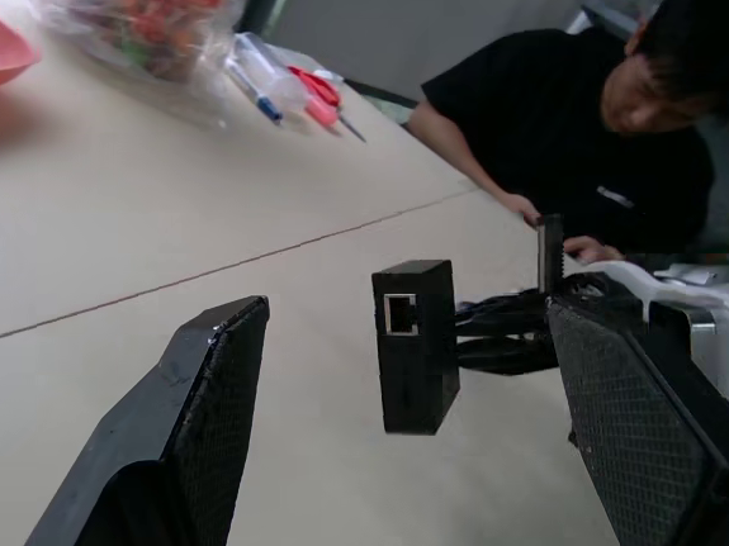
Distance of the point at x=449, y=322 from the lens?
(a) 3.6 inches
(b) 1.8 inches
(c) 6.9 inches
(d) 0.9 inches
c
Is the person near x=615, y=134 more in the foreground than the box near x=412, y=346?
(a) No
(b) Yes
a
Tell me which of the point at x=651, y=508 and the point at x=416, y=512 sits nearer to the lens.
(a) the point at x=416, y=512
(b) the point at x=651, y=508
b
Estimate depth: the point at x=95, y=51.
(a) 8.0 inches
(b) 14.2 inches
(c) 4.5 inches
b
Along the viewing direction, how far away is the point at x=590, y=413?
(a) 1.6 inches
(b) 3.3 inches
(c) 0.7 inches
b
